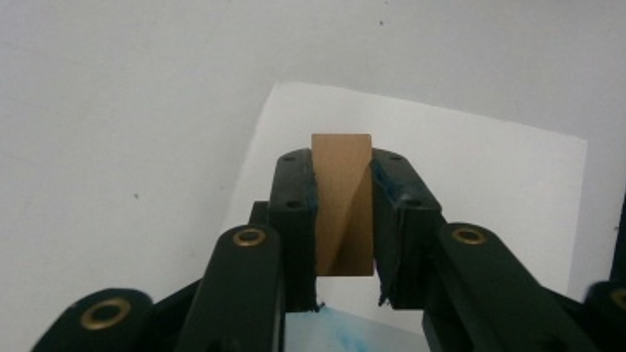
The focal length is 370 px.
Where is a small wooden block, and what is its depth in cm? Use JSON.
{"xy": [341, 150], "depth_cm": 10.1}
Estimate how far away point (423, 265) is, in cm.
8.5
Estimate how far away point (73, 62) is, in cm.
20.5
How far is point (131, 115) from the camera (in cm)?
19.2
